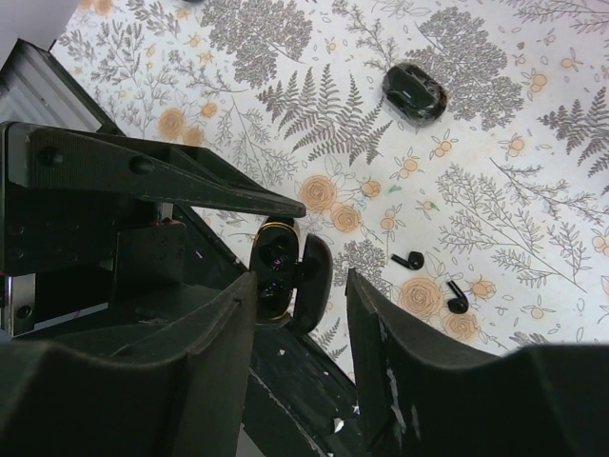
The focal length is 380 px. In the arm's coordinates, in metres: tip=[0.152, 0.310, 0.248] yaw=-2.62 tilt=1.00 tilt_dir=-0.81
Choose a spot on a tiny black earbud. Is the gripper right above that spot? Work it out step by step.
Tiny black earbud: pixel (415, 262)
Where the gripper would land: (322, 278)
Gap right in the picture ≈ 0.027 m
Gap up in the picture ≈ 0.010 m
Picture right, in the arm's axes = (cos(yaw), sin(yaw)) = (cos(-2.62), sin(-2.62)) = (-0.867, -0.498)
Picture up, in the arm's axes = (-sin(yaw), cos(yaw)) = (0.498, -0.867)
Move = gap right × picture right + gap up × picture up = 0.027 × (-0.867, -0.498) + 0.010 × (0.498, -0.867) = (-0.018, -0.022) m
Goal = tip + move = (0.152, 0.310) + (-0.018, -0.022) = (0.134, 0.288) m
Distance to move = √((-0.018)² + (-0.022)²) = 0.028 m
Lined up (within 0.02 m)? 0.028 ≥ 0.02, so no
